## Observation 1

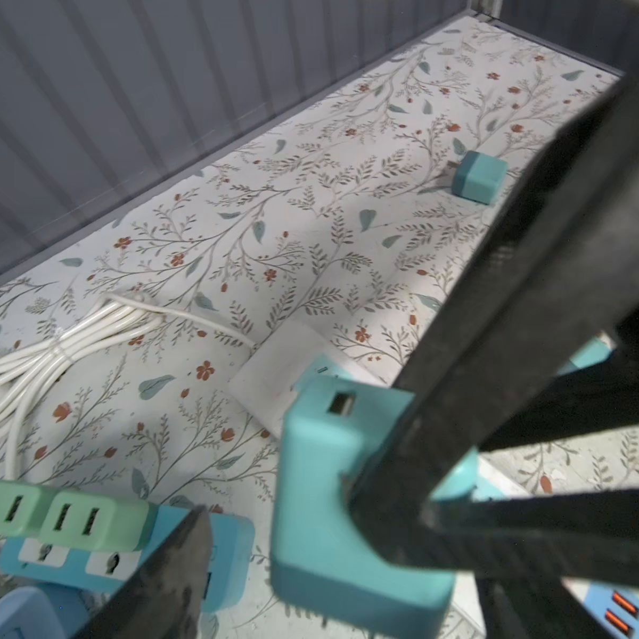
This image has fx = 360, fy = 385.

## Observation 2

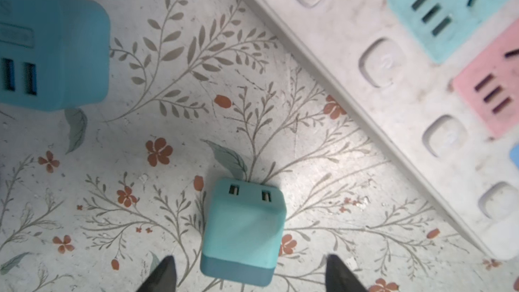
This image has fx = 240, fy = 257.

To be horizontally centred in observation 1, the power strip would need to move right.
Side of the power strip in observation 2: right.
